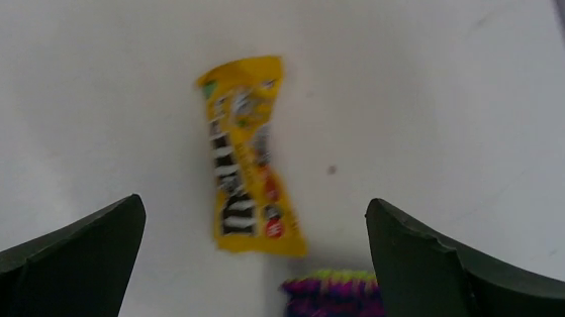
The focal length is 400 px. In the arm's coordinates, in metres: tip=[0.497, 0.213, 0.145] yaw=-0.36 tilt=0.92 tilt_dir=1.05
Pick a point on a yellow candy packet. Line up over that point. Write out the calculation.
Yellow candy packet: pixel (256, 218)
Going straight down, the gripper lands at: (228, 191)
Offset right in the picture ≈ 0.017 m
Offset up in the picture ≈ -0.016 m
Picture right, in the arm's axes = (cos(yaw), sin(yaw)) = (cos(-0.36), sin(-0.36)) = (0.936, -0.352)
Picture up, in the arm's axes = (-sin(yaw), cos(yaw)) = (0.352, 0.936)
Move = offset right × picture right + offset up × picture up = 0.017 × (0.936, -0.352) + (-0.016) × (0.352, 0.936) = (0.010, -0.021) m
Target = tip + move = (0.497, 0.213) + (0.010, -0.021) = (0.507, 0.192) m
Length of the move = √(0.010² + (-0.021)²) = 0.023 m
Lined up before moving (within 0.02 m)? 0.023 ≥ 0.02, so no
